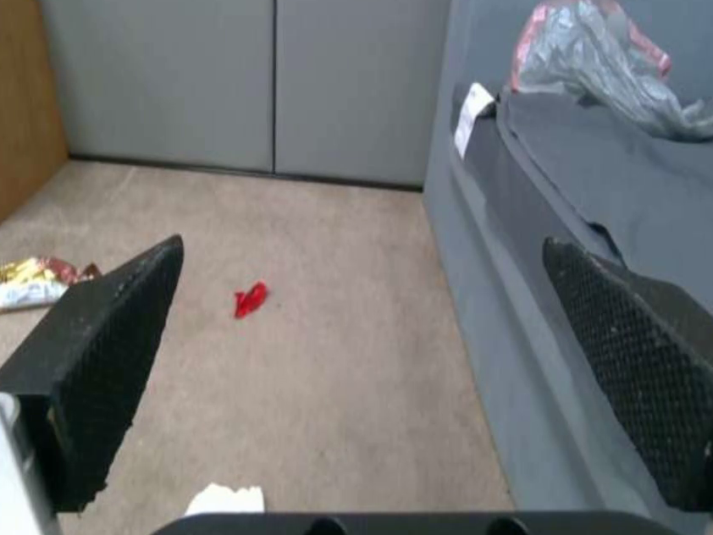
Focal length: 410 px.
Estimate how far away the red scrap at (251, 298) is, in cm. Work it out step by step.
True size: about 6.3 cm
Edge pixels: (236, 306), (267, 291)
Size in the image = sqrt((267 - 236)^2 + (306 - 291)^2) = 34 px
Depth = focal length * true size / size in the image = 410 * 6.3 / 34 = 76.0 cm
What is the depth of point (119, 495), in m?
0.520
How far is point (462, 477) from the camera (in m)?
0.578
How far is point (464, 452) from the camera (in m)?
0.607
